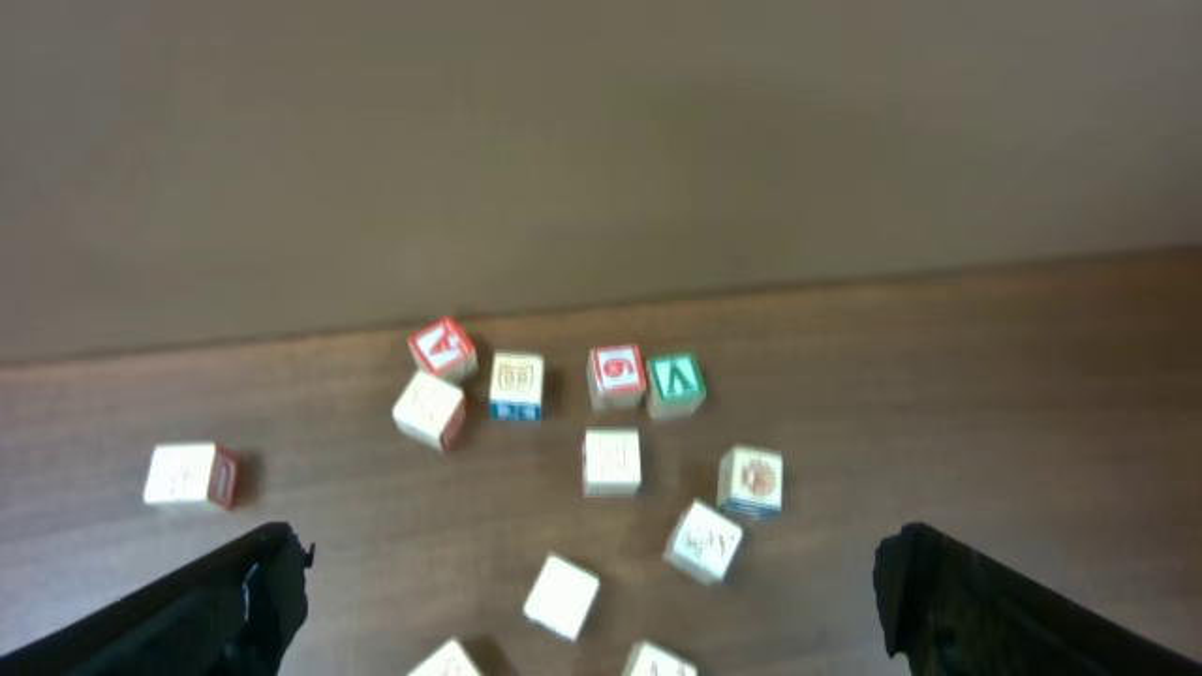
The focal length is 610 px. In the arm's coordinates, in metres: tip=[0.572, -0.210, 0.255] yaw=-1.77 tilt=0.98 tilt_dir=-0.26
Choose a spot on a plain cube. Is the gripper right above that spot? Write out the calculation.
Plain cube: at (556, 603)
Spot straight below the gripper: (548, 645)
Offset right in the picture ≈ 0.003 m
Offset up in the picture ≈ 0.018 m
Picture right, in the arm's axes = (cos(yaw), sin(yaw)) = (cos(-1.77), sin(-1.77)) = (-0.198, -0.980)
Picture up, in the arm's axes = (-sin(yaw), cos(yaw)) = (0.980, -0.198)
Move = offset right × picture right + offset up × picture up = 0.003 × (-0.198, -0.980) + 0.018 × (0.980, -0.198) = (0.017, -0.007) m
Goal = tip + move = (0.572, -0.210) + (0.017, -0.007) = (0.589, -0.217) m
Distance to move = √(0.017² + (-0.007)²) = 0.018 m
Lined up (within 0.02 m)? 0.018 < 0.02, so yes
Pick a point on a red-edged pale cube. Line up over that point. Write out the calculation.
Red-edged pale cube: at (194, 468)
Spot straight below the gripper: (548, 645)
Offset right in the picture ≈ -0.190 m
Offset up in the picture ≈ 0.077 m
Picture right, in the arm's axes = (cos(yaw), sin(yaw)) = (cos(-1.77), sin(-1.77)) = (-0.198, -0.980)
Picture up, in the arm's axes = (-sin(yaw), cos(yaw)) = (0.980, -0.198)
Move = offset right × picture right + offset up × picture up = -0.190 × (-0.198, -0.980) + 0.077 × (0.980, -0.198) = (0.113, 0.171) m
Goal = tip + move = (0.572, -0.210) + (0.113, 0.171) = (0.685, -0.039) m
Distance to move = √(0.113² + 0.171²) = 0.205 m
Lined up to begin with (within 0.02 m)? 0.205 ≥ 0.02, so no
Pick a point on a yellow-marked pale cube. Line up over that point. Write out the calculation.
Yellow-marked pale cube: at (707, 536)
Spot straight below the gripper: (548, 645)
Offset right in the picture ≈ 0.082 m
Offset up in the picture ≈ 0.053 m
Picture right, in the arm's axes = (cos(yaw), sin(yaw)) = (cos(-1.77), sin(-1.77)) = (-0.198, -0.980)
Picture up, in the arm's axes = (-sin(yaw), cos(yaw)) = (0.980, -0.198)
Move = offset right × picture right + offset up × picture up = 0.082 × (-0.198, -0.980) + 0.053 × (0.980, -0.198) = (0.036, -0.091) m
Goal = tip + move = (0.572, -0.210) + (0.036, -0.091) = (0.608, -0.301) m
Distance to move = √(0.036² + (-0.091)²) = 0.098 m
Lined up to begin with (within 0.02 m)? 0.098 ≥ 0.02, so no
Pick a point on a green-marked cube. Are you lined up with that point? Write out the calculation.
Green-marked cube: at (673, 372)
Spot straight below the gripper: (548, 645)
Offset right in the picture ≈ 0.066 m
Offset up in the picture ≈ 0.149 m
Picture right, in the arm's axes = (cos(yaw), sin(yaw)) = (cos(-1.77), sin(-1.77)) = (-0.198, -0.980)
Picture up, in the arm's axes = (-sin(yaw), cos(yaw)) = (0.980, -0.198)
Move = offset right × picture right + offset up × picture up = 0.066 × (-0.198, -0.980) + 0.149 × (0.980, -0.198) = (0.133, -0.094) m
Goal = tip + move = (0.572, -0.210) + (0.133, -0.094) = (0.705, -0.304) m
Distance to move = √(0.133² + (-0.094)²) = 0.163 m
Lined up (within 0.02 m)? 0.163 ≥ 0.02, so no
